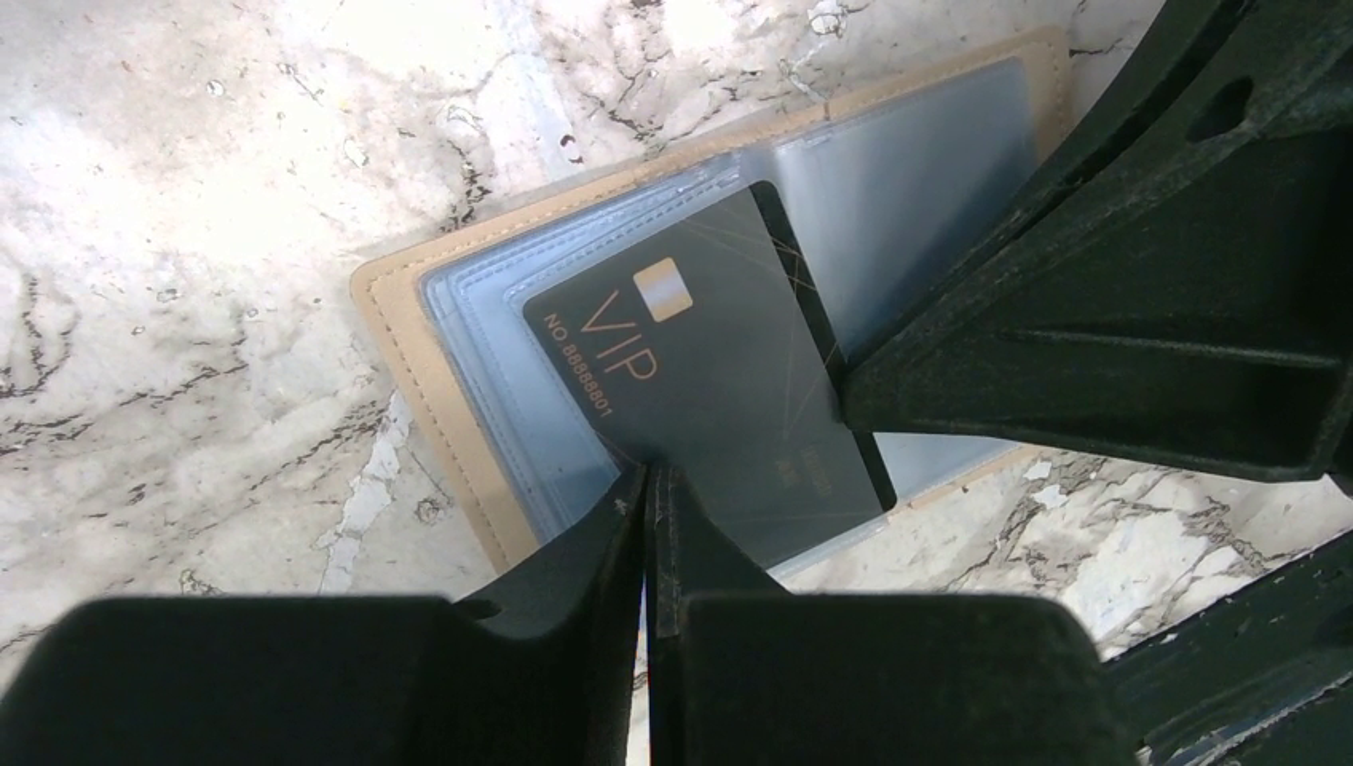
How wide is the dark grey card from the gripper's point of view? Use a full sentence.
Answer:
To grasp the dark grey card, the gripper must open about 5.4 cm.
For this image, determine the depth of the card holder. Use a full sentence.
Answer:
In camera coordinates, the card holder has a depth of 15.1 cm.
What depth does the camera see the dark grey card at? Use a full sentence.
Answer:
The photo places the dark grey card at a depth of 14.5 cm.
